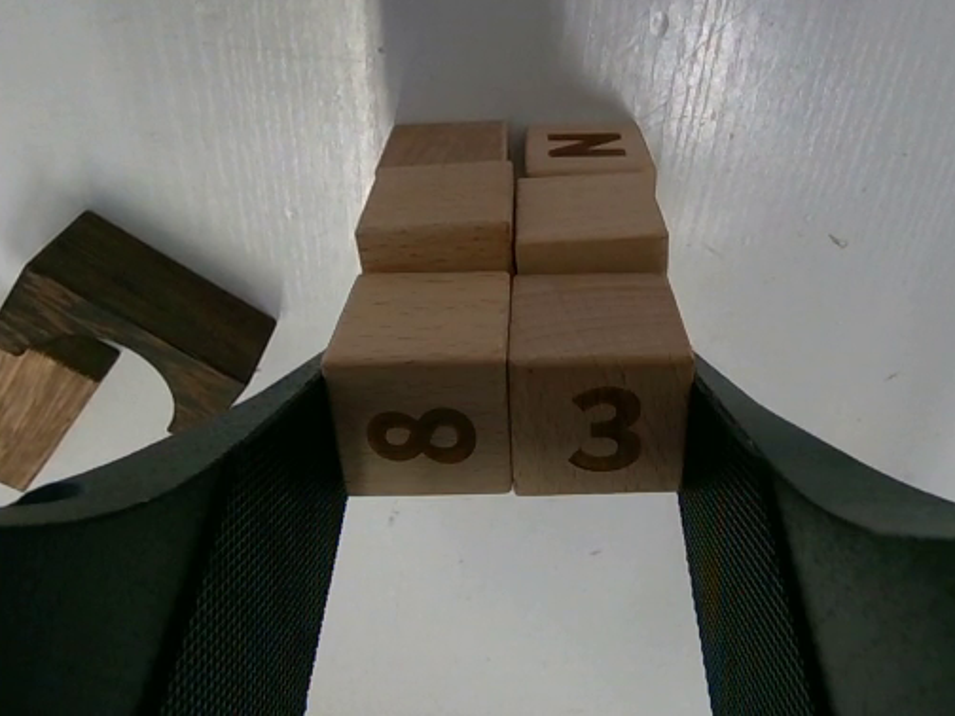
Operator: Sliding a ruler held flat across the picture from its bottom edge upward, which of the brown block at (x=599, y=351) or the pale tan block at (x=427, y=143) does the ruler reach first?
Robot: the brown block
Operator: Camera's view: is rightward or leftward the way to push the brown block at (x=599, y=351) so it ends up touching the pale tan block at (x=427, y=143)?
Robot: leftward
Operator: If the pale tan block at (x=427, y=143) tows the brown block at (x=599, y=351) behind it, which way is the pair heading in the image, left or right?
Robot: left
